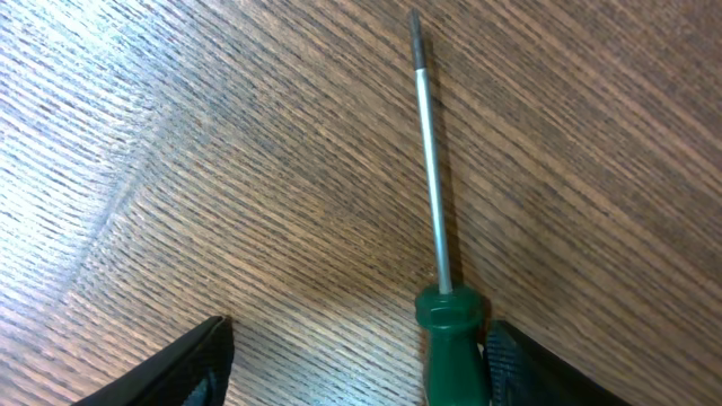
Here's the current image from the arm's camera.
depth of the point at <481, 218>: 96 mm.
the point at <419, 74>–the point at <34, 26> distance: 90 mm.
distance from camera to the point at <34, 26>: 84 mm.
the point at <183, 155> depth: 90 mm.
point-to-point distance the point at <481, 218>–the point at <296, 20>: 67 mm.
